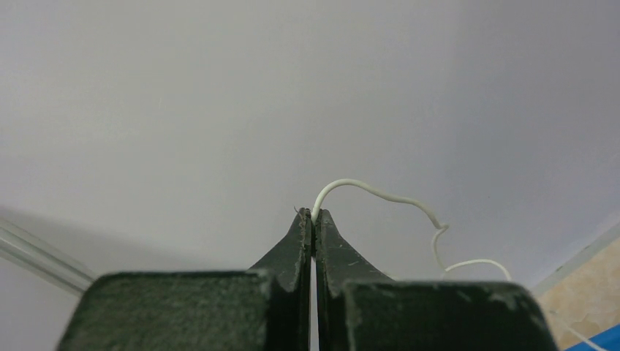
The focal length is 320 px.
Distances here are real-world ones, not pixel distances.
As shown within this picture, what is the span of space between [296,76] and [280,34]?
5.8 cm

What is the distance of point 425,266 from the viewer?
22.18 inches

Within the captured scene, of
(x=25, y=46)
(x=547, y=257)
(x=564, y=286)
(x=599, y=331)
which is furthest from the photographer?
(x=547, y=257)

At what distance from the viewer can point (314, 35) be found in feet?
1.40

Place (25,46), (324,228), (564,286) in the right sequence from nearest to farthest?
(324,228)
(25,46)
(564,286)

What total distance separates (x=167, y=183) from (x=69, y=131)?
0.15m

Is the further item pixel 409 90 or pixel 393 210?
pixel 393 210

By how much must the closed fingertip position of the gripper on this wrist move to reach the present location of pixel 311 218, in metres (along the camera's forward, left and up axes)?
(-0.014, 0.001, 0.001)

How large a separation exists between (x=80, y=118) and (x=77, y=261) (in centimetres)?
25.4

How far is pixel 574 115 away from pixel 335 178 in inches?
14.74

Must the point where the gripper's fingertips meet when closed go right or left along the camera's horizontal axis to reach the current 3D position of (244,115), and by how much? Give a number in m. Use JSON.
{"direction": "left", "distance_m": 0.103}

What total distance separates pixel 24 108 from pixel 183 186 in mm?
245

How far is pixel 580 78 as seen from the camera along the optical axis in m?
0.46

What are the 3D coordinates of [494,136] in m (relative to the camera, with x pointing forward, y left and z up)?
(0.483, -0.276, 0.060)

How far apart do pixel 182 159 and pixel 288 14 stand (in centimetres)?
26.1

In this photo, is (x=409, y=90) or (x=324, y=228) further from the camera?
(x=409, y=90)

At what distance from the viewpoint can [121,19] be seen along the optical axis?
415mm

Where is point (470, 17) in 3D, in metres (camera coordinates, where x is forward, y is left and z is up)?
(0.425, -0.211, 0.215)

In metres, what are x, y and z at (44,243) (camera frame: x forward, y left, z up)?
(0.515, 0.446, -0.112)

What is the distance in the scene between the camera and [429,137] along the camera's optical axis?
481mm

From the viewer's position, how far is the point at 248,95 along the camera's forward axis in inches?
17.74

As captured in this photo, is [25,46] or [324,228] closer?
[324,228]

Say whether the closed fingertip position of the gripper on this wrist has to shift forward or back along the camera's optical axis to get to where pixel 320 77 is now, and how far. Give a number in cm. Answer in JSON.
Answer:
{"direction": "forward", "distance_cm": 29.7}

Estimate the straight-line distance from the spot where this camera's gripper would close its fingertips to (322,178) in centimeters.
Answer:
34.9

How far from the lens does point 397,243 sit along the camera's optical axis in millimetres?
544

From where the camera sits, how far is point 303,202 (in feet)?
1.68

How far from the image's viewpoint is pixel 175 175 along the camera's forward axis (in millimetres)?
489
